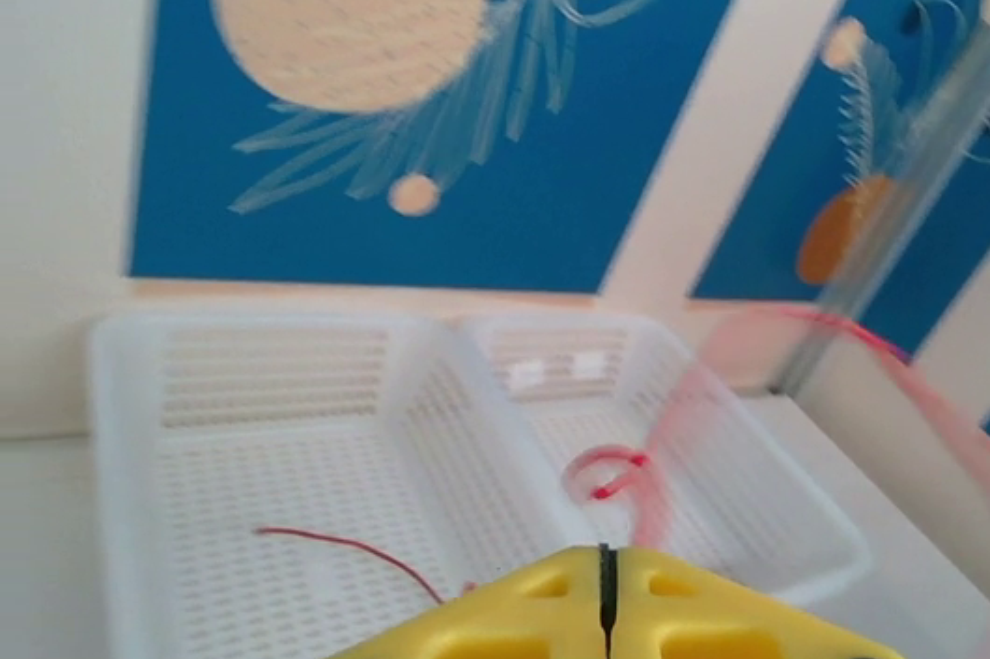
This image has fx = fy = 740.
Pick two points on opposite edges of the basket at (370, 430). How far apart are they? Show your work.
True size ≈ 27.3 cm
Edges: (105, 542), (572, 505)
Size in pixels = √((572 - 105)² + (542 - 505)²) = 468 px
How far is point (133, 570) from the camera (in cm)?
36.0
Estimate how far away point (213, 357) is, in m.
0.545
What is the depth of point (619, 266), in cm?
74.5
